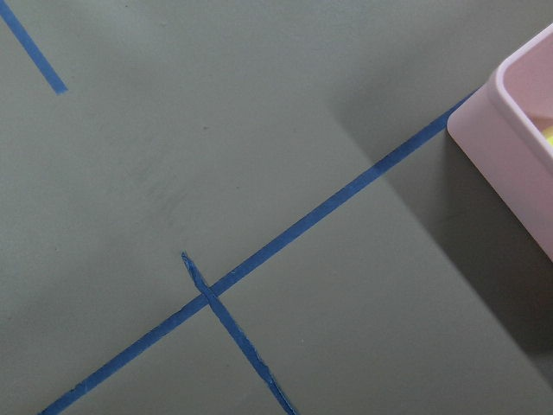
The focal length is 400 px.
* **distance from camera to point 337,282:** 31.9 cm
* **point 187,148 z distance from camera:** 32.7 cm
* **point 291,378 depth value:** 31.8 cm
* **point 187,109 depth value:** 32.9 cm
